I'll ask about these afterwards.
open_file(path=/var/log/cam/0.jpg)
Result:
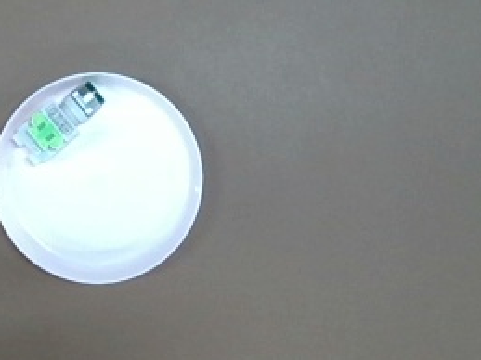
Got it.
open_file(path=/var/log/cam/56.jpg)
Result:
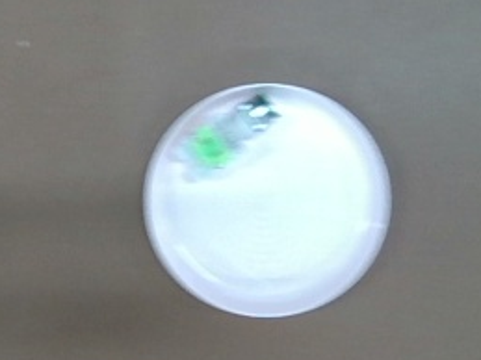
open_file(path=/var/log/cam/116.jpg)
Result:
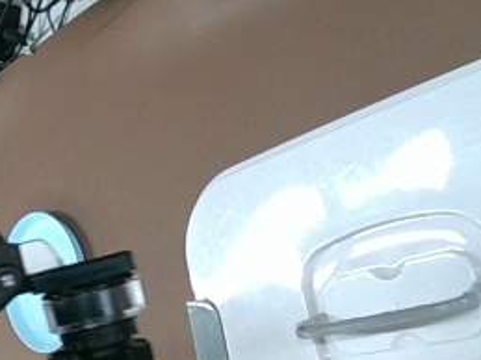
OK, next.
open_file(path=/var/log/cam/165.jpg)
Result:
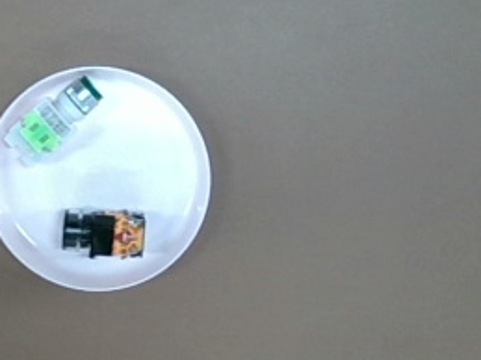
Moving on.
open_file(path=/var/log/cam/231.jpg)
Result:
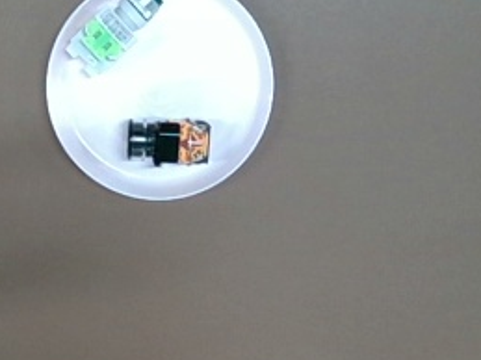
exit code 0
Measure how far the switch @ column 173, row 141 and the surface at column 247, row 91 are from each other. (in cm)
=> 7.5 cm
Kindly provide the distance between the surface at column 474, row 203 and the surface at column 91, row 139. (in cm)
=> 33.2 cm
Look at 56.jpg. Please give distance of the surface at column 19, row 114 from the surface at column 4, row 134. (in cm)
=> 2.2 cm
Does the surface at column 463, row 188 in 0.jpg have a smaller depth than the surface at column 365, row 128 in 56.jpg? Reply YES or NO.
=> NO
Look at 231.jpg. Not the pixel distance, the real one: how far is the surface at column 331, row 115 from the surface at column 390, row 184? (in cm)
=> 7.9 cm
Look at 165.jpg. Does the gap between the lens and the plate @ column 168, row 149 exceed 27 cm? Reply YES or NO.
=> YES
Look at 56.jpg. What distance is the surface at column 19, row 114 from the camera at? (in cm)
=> 59.2 cm
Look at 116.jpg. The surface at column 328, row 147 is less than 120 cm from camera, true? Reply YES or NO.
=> YES
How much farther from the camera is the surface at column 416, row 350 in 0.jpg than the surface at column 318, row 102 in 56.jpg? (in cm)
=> 11.0 cm
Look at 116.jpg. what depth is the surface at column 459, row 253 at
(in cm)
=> 42.2 cm
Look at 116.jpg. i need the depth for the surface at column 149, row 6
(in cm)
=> 80.8 cm
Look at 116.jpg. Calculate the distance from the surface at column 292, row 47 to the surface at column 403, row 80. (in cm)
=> 11.6 cm
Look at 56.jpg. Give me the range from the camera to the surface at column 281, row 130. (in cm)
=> 58.5 cm
